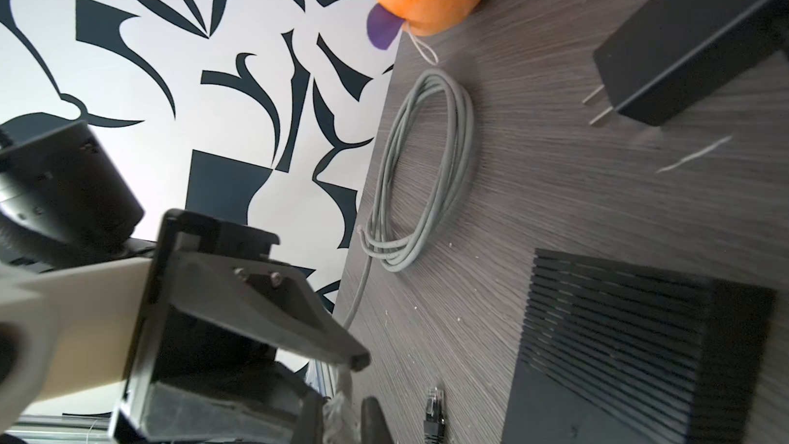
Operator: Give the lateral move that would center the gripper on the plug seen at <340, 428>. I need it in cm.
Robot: Left: 0.1 centimetres
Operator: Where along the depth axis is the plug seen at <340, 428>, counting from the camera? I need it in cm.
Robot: 8.2 centimetres
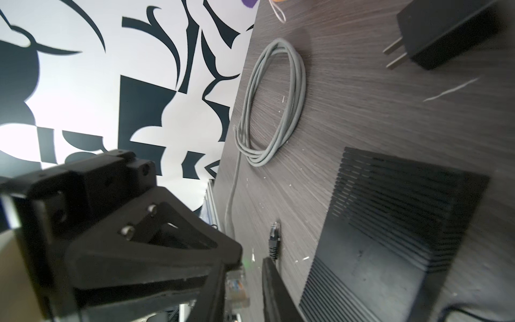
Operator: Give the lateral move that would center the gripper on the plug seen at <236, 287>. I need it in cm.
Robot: Left: 0.4 centimetres
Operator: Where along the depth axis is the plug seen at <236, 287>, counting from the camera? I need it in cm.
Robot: 9.2 centimetres
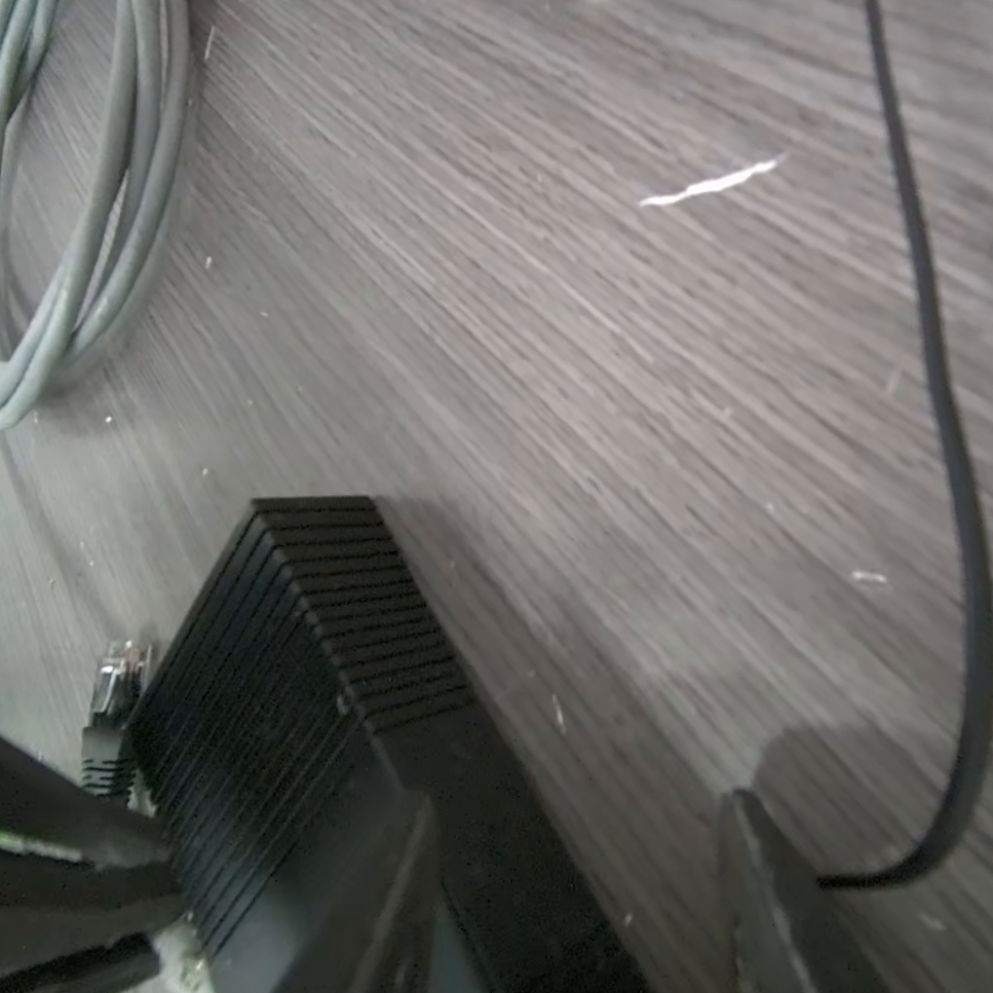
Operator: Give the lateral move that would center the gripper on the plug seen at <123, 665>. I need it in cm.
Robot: Left: 12.9 centimetres
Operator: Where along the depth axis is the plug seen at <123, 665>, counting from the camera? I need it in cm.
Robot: 19.6 centimetres
